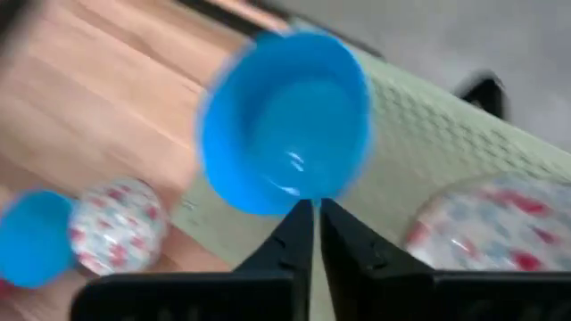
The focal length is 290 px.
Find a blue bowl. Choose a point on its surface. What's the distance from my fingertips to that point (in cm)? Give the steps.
Where the fingertips would meet: at (317, 210), depth: about 10.9 cm
Blue bowl: at (37, 253), depth: about 38.9 cm
Forward = object depth - fingertip depth = 38.9 - 10.9 = 28.0 cm
Right of the fingertips: about -35.4 cm
Down from the fingertips: about 10.7 cm
Straight-line distance = sqrt(forward^2 + right^2 + down^2) = sqrt(28.0^2 + (-35.4)^2 + 10.7^2) = 46.4 cm
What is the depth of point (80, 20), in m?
0.49
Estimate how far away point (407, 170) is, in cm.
23.1
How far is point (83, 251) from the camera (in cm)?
34.6
